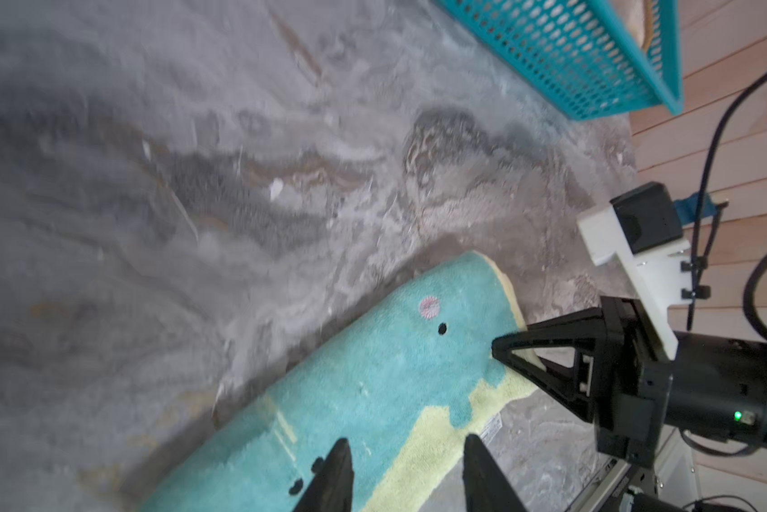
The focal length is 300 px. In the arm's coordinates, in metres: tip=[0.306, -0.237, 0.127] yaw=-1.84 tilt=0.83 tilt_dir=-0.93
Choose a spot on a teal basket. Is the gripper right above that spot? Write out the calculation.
Teal basket: at (565, 42)
Where the gripper would land: (310, 399)
Error right in the image ≈ 0.210 m
Error up in the image ≈ 0.287 m
Image right, in the arm's axes = (cos(yaw), sin(yaw)) = (cos(-1.84), sin(-1.84)) = (-0.266, -0.964)
Image up, in the arm's axes = (-sin(yaw), cos(yaw)) = (0.964, -0.266)
Move = error right · image right + error up · image up = 0.210 · (-0.266, -0.964) + 0.287 · (0.964, -0.266) = (0.221, -0.279) m
New position = tip + move = (0.306, -0.237) + (0.221, -0.279) = (0.527, -0.516) m
Length of the move = √(0.221² + (-0.279)²) = 0.356 m
Lined up (within 0.02 m)? 0.356 ≥ 0.02, so no
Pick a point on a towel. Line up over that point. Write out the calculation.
Towel: at (405, 385)
Where the gripper would land: (310, 399)
Error right in the image ≈ 0.064 m
Error up in the image ≈ 0.000 m
Image right, in the arm's axes = (cos(yaw), sin(yaw)) = (cos(-1.84), sin(-1.84)) = (-0.266, -0.964)
Image up, in the arm's axes = (-sin(yaw), cos(yaw)) = (0.964, -0.266)
Move = error right · image right + error up · image up = 0.064 · (-0.266, -0.964) + 0.000 · (0.964, -0.266) = (-0.017, -0.062) m
New position = tip + move = (0.306, -0.237) + (-0.017, -0.062) = (0.289, -0.299) m
Length of the move = √((-0.017)² + (-0.062)²) = 0.064 m
Lined up before moving (within 0.02 m)? 0.064 ≥ 0.02, so no
